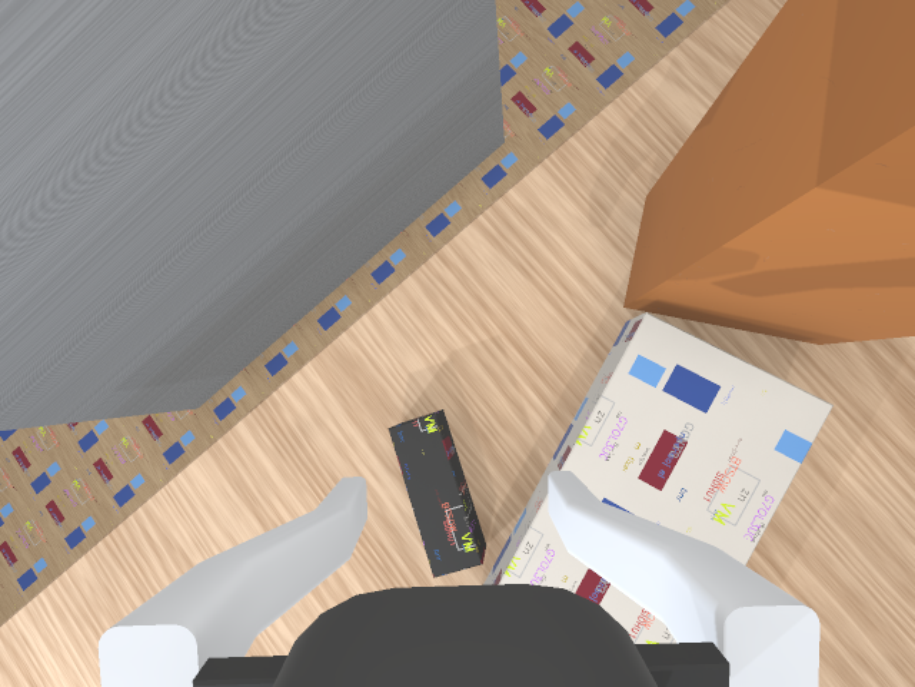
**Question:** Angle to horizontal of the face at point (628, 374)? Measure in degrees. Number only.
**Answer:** 0

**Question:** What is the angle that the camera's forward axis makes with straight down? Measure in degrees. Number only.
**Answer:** 9

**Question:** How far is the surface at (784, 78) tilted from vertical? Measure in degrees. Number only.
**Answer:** 0

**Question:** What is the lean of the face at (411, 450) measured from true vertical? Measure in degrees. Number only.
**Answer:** 90

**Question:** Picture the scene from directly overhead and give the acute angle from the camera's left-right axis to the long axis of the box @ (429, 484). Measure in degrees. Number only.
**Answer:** 72

